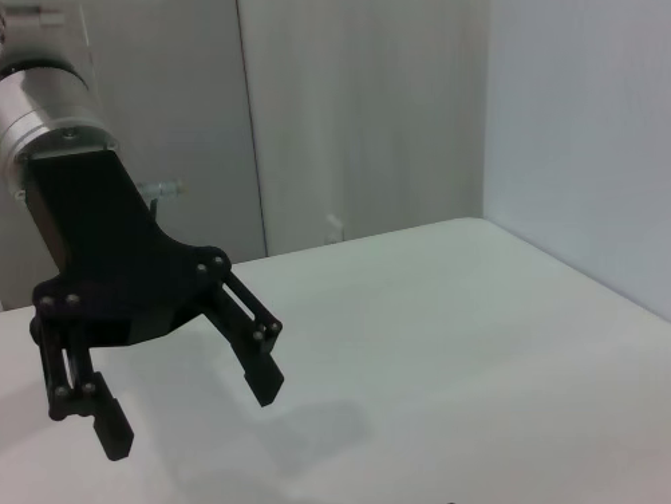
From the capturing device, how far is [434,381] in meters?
0.576

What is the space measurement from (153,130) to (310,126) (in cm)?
44.9

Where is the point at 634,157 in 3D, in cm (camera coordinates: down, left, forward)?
(-7.4, -23.4, 63.9)

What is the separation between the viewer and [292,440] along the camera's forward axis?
1.714 feet

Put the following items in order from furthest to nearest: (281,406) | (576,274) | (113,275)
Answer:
(576,274)
(281,406)
(113,275)

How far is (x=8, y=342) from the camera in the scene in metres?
0.654

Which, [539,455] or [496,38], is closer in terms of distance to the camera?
[539,455]

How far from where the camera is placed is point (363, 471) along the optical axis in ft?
1.611

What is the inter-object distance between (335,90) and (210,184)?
600mm

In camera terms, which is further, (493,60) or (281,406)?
(493,60)

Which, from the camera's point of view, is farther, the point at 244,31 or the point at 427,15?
the point at 244,31

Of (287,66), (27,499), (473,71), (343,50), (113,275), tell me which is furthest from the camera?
(287,66)

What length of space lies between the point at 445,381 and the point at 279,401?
11.9cm

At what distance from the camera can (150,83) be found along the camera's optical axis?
1.912 metres

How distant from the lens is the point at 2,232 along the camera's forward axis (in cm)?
188.2

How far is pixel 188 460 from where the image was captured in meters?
0.509

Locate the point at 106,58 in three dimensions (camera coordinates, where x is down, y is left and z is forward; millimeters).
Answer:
(-433, 513, 1857)

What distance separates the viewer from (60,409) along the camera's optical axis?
34.4 cm

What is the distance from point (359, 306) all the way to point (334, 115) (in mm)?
946

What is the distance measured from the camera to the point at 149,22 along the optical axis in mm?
1869

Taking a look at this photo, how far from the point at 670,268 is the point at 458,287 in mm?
172

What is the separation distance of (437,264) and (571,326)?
0.151 m

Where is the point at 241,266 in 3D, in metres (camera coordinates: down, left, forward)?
(0.013, 0.088, 0.763)
